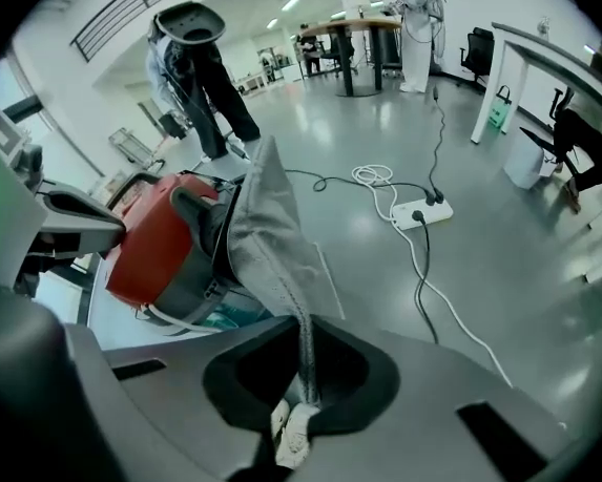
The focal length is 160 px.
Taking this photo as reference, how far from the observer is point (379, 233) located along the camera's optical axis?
0.509 m

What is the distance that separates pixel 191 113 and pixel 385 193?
1.442m

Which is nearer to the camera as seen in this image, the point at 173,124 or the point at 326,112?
the point at 326,112

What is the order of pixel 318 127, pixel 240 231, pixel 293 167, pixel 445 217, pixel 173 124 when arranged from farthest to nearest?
1. pixel 173 124
2. pixel 318 127
3. pixel 293 167
4. pixel 445 217
5. pixel 240 231

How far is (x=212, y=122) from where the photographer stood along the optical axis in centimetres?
99.3

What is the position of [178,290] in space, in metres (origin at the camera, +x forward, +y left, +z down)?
(0.163, 0.150, 0.060)

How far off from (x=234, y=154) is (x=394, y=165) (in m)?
1.165

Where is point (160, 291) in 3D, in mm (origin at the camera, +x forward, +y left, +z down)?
(148, 165, 59)

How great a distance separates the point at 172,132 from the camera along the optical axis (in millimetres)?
2872

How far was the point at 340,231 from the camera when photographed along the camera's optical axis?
55.2 centimetres

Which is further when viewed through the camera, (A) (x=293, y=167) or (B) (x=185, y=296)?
(A) (x=293, y=167)

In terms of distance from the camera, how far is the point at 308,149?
2.898 ft

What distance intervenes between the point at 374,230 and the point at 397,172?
13.56 inches

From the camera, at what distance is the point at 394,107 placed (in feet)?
3.239

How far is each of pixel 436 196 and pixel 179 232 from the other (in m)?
0.724

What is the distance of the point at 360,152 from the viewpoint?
0.749 meters

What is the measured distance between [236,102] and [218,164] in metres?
0.523

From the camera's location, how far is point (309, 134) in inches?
38.81

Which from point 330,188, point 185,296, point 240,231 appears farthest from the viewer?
point 330,188

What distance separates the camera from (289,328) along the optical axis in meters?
0.089

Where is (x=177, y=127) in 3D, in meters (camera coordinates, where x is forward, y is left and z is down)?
(2.837, 3.065, -2.762)

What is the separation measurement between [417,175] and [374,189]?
23.1 centimetres

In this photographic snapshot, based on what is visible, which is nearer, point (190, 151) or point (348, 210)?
point (348, 210)
